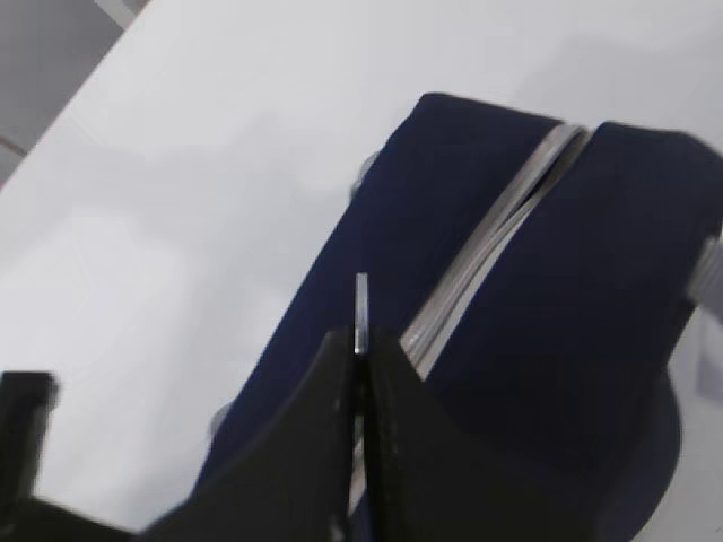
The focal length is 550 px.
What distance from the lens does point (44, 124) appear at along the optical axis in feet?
3.616

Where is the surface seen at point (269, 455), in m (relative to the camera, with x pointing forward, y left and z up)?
(0.073, 0.012, -0.027)

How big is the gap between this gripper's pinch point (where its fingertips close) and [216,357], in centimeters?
35.3

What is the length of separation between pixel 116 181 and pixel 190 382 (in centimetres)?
24.0

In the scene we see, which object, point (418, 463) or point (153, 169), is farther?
point (153, 169)

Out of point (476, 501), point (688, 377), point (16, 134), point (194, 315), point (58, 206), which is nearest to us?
point (476, 501)

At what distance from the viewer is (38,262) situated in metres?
0.563

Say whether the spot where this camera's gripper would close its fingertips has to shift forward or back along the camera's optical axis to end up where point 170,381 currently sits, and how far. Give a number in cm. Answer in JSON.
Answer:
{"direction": "forward", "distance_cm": 33.4}

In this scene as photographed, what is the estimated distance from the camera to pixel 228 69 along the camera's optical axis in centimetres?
57.6

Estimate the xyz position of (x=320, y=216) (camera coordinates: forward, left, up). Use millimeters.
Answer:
(465, 37, 29)

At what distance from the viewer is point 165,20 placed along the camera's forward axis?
645mm

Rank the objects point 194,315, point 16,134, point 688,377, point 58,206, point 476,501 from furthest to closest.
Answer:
point 16,134
point 58,206
point 194,315
point 688,377
point 476,501

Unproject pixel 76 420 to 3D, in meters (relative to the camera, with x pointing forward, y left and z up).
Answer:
(0.474, 0.244, -0.145)

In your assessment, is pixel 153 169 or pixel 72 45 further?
pixel 72 45

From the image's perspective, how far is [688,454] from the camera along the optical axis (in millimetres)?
323

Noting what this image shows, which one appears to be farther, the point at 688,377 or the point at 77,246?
the point at 77,246

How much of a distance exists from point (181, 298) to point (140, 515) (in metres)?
0.169

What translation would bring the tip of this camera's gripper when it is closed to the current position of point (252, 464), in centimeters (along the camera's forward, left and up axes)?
(-5.0, 1.3, -0.2)

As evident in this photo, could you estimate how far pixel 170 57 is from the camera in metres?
0.616

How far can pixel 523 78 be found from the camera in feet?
1.475

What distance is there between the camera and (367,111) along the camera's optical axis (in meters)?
0.493

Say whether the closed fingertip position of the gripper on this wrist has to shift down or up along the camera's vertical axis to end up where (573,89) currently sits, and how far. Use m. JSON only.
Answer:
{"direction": "up", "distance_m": 0.149}

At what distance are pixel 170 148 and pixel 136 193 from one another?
0.056 m

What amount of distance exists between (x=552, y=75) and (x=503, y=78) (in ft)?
0.126

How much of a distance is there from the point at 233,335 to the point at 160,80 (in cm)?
31.7

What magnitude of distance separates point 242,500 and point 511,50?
470mm

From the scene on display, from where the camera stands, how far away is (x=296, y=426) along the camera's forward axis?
80 mm
